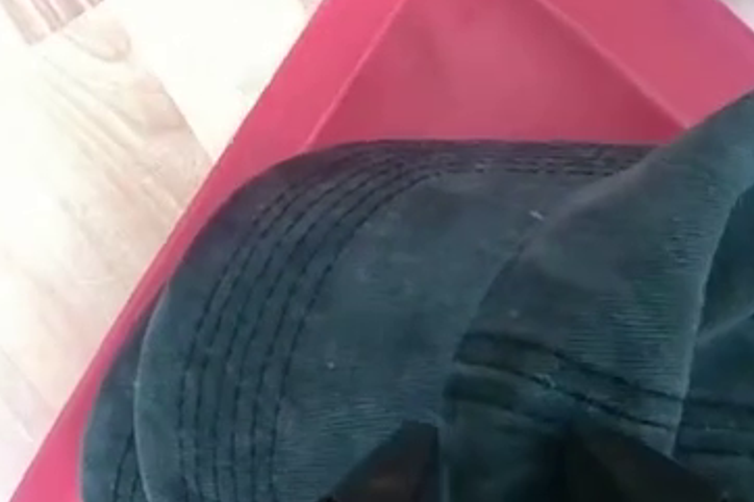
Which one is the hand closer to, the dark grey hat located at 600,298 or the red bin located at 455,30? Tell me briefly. It's the dark grey hat that's closer.
